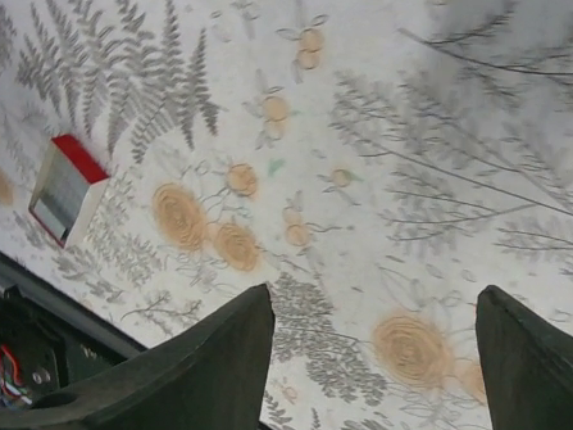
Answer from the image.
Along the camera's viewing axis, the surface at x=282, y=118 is 25 cm out.
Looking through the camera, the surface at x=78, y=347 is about 44 cm away.
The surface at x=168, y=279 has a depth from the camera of 35 cm.
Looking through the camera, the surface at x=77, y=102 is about 34 cm away.
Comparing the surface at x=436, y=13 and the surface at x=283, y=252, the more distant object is the surface at x=283, y=252.
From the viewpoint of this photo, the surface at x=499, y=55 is 19 cm away.
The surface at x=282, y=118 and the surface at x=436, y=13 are 9 cm apart.
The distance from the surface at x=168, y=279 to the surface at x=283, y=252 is 10 cm.
